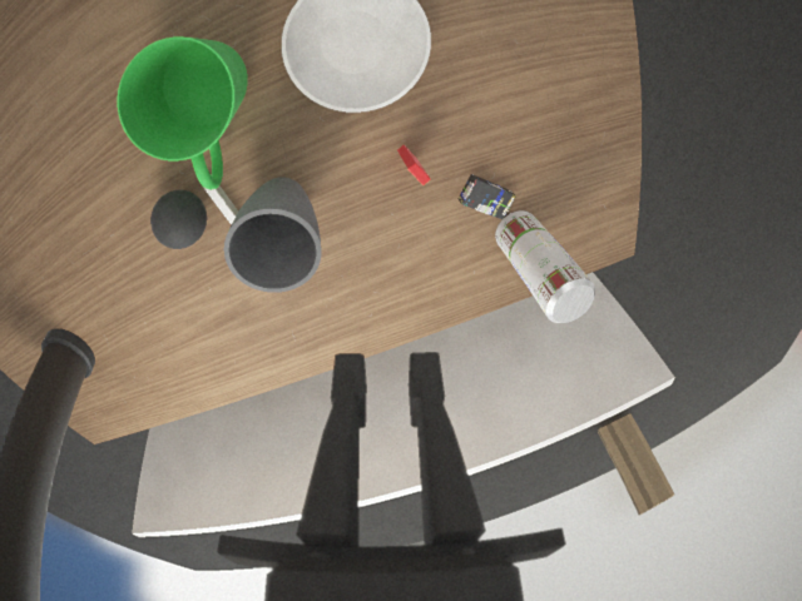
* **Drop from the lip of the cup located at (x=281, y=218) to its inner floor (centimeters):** 9.0 cm
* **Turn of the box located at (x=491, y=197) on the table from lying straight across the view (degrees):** 23 degrees
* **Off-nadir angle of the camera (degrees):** 42 degrees
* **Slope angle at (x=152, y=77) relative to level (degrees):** 86 degrees
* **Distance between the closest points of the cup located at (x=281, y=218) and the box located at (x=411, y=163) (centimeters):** 8.4 cm
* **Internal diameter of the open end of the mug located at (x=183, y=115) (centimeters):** 8.6 cm
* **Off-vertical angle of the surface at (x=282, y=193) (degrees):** 6 degrees
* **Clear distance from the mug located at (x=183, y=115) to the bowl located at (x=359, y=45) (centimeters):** 3.4 cm
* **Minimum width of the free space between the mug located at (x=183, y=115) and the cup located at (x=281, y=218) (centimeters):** 2.6 cm
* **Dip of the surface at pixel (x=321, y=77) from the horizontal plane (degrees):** 33 degrees
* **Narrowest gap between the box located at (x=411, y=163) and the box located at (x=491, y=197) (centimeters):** 5.8 cm
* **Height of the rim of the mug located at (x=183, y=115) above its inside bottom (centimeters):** 7.6 cm
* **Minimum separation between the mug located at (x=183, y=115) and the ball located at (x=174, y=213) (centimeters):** 3.1 cm
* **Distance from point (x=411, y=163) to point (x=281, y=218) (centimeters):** 13.9 cm
